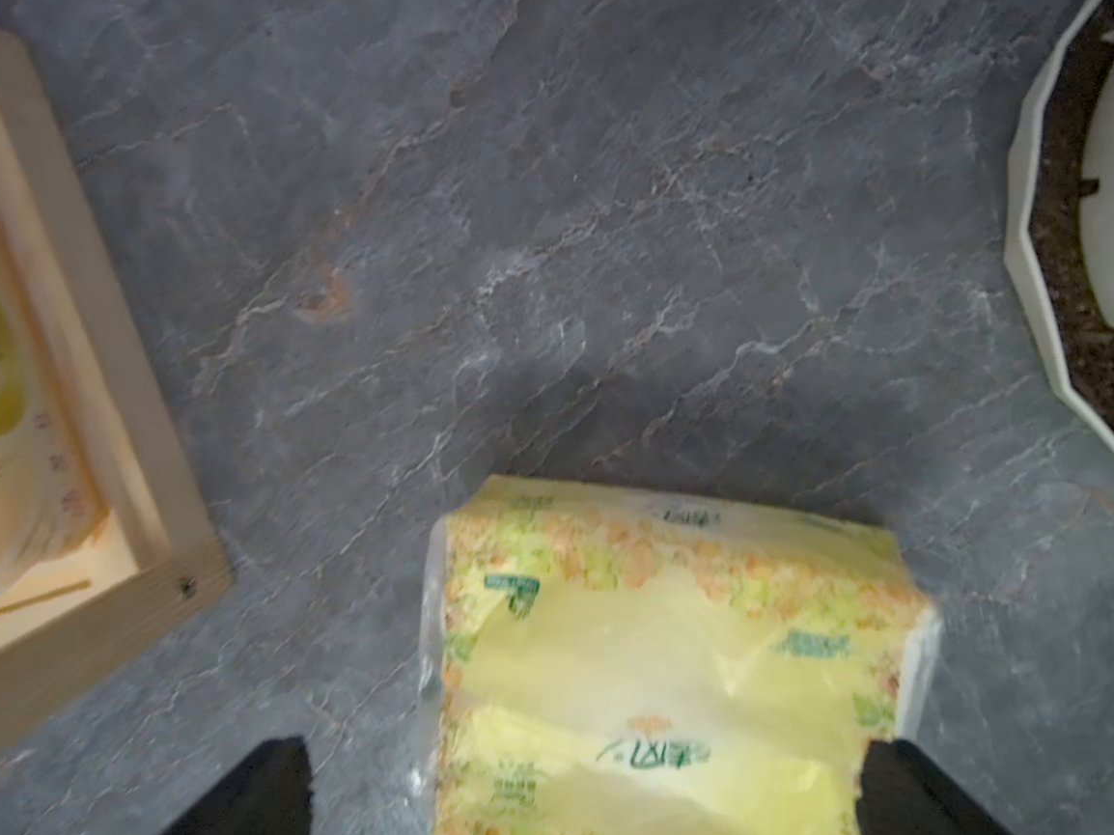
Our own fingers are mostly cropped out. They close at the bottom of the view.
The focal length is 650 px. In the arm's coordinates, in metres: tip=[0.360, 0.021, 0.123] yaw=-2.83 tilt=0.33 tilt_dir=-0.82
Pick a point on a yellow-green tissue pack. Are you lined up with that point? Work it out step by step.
Yellow-green tissue pack: at (680, 653)
Spot straight below the gripper: (634, 588)
Error right in the picture ≈ 0.011 m
Error up in the picture ≈ -0.015 m
Picture right, in the arm's axes = (cos(yaw), sin(yaw)) = (cos(-2.83), sin(-2.83)) = (-0.952, -0.307)
Picture up, in the arm's axes = (-sin(yaw), cos(yaw)) = (0.307, -0.952)
Move = error right × picture right + error up × picture up = 0.011 × (-0.952, -0.307) + (-0.015) × (0.307, -0.952) = (-0.015, 0.011) m
Goal = tip + move = (0.360, 0.021) + (-0.015, 0.011) = (0.345, 0.032) m
Length of the move = √((-0.015)² + 0.011²) = 0.019 m
Lined up (within 0.02 m)? 0.019 < 0.02, so yes
